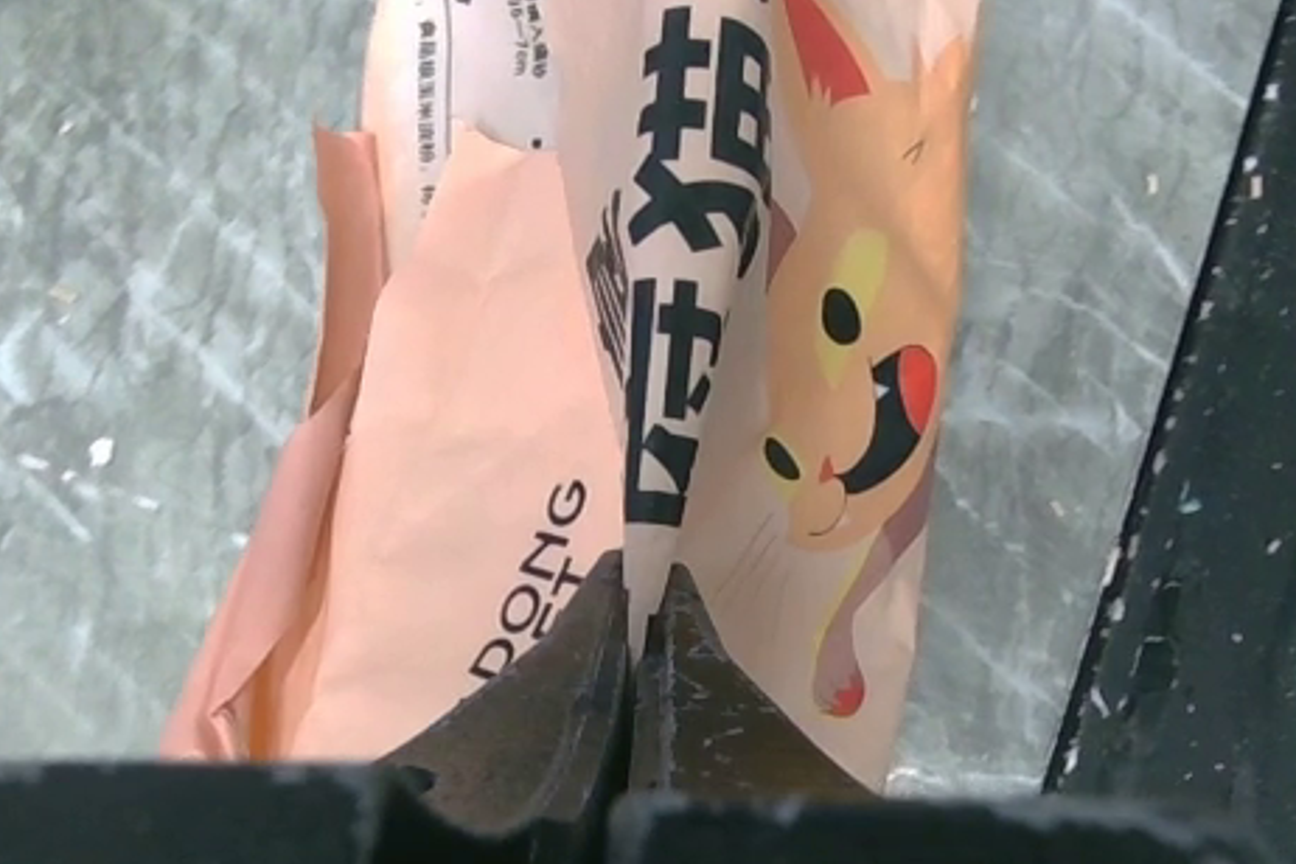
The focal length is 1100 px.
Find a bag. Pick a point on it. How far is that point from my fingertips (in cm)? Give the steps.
Where the fingertips would meet: pixel (651, 584), depth: about 14.9 cm
Bag: pixel (646, 194), depth: about 12.3 cm
Forward = object depth - fingertip depth = 12.3 - 14.9 = -2.6 cm
Right of the fingertips: about 0.0 cm
Down from the fingertips: about -4.7 cm
Total distance = sqrt(forward^2 + right^2 + down^2) = sqrt((-2.6)^2 + 0.0^2 + (-4.7)^2) = 5.4 cm
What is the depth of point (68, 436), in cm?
28.6
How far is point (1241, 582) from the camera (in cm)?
27.0
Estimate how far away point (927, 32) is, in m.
0.175
